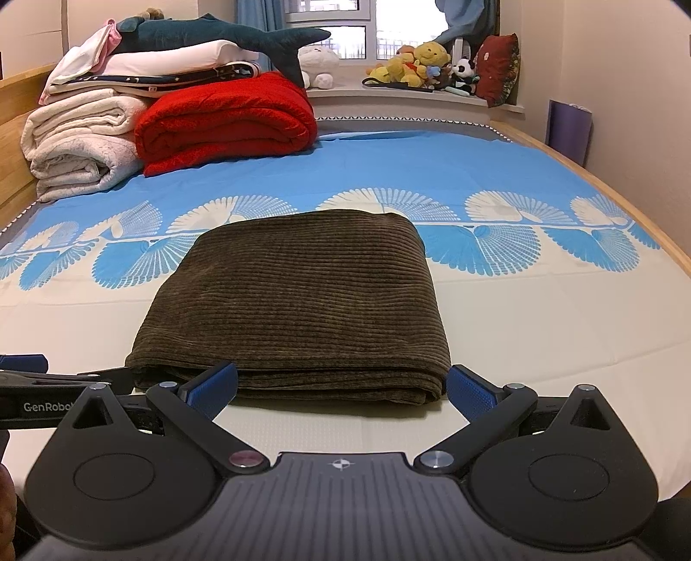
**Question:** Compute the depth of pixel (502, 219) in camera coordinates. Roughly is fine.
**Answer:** Approximately 58 centimeters.

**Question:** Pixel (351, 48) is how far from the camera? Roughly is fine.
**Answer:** That's 179 centimeters.

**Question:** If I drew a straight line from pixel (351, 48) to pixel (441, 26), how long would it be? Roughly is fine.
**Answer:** Looks like 67 centimeters.

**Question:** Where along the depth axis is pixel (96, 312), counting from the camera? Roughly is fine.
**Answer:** 40 centimeters or so.

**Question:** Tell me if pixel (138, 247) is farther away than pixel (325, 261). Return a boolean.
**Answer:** True

